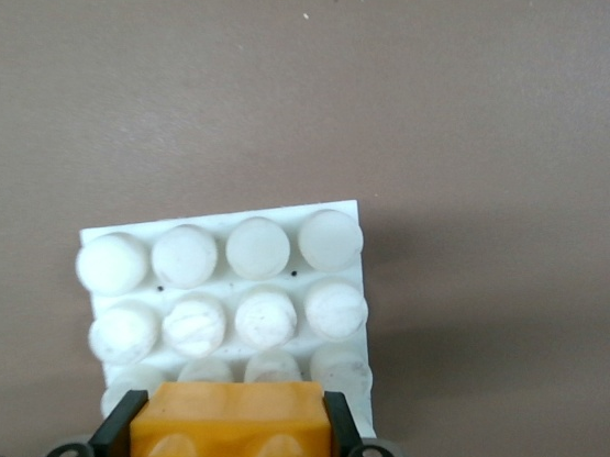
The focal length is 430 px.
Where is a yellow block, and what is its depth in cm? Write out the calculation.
Location: (215, 445)
Edge pixels: (132, 445), (330, 445)
Apparent size = 330 − 132 = 198 px
Real size ≈ 6.1 cm
Depth = focal length × real size / apparent size = 430 × 6.1 / 198 = 13.2 cm
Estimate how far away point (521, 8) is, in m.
0.194
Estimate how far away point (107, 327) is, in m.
0.186
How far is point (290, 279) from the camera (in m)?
0.201
